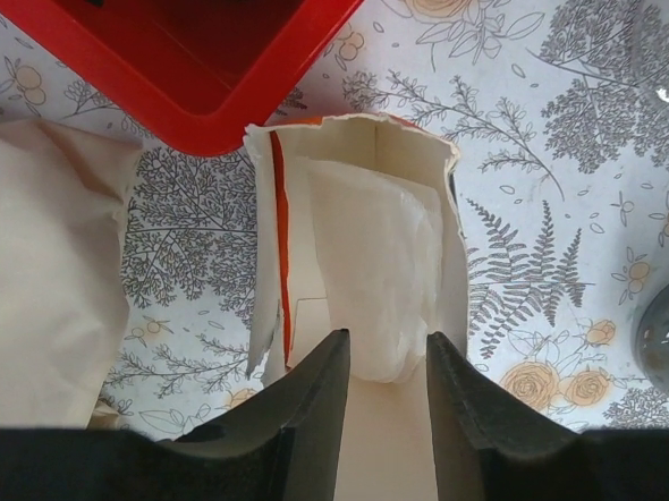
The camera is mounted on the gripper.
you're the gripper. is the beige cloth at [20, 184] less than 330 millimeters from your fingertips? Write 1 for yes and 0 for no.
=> 1
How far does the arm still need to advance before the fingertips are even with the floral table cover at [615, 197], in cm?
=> about 12.8 centimeters
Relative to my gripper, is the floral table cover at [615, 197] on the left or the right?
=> right
